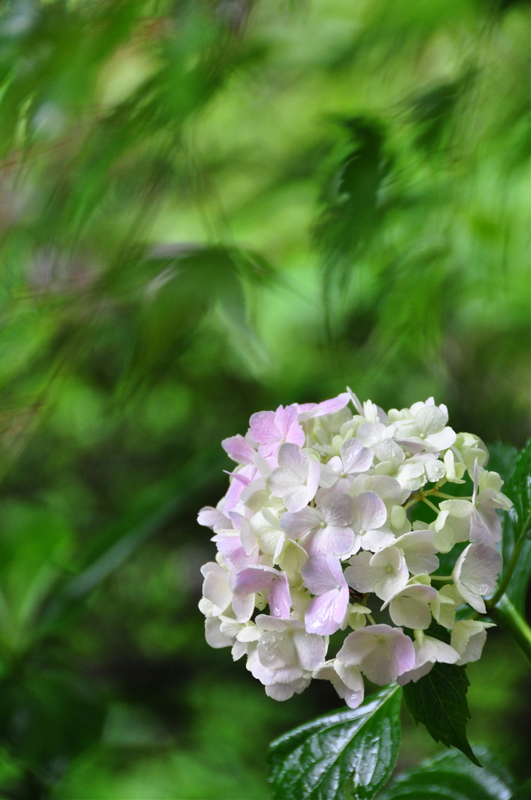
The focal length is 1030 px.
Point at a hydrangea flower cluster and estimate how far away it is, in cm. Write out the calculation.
Position in the image: (350, 545)
Edge pixels: (236, 658), (460, 435)
Span in pixels = √((460 − 236)² + (658 − 435)²) = 316 px
Real span ≈ 13.7 cm
Depth = focal length × real span / span in pixels = 1030 × 13.7 / 316 = 44.7 cm
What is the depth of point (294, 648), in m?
0.446
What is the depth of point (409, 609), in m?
0.441
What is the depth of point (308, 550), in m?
0.441
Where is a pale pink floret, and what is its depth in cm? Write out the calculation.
Position in the image: (486, 510)
Edge pixels: (476, 458), (487, 544)
Span in pixels = √((487 − 476)² + (544 − 458)²) = 87 px
Real span ≈ 3.9 cm
Depth = focal length × real span / span in pixels = 1030 × 3.9 / 87 = 46.2 cm
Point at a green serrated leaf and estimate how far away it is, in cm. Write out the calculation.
Position in the image: (442, 705)
Edge pixels: (429, 671), (478, 766)
Span in pixels = √((478 − 429)² + (766 − 671)²) = 107 px
Real span ≈ 4.8 cm
Depth = focal length × real span / span in pixels = 1030 × 4.8 / 107 = 46.2 cm
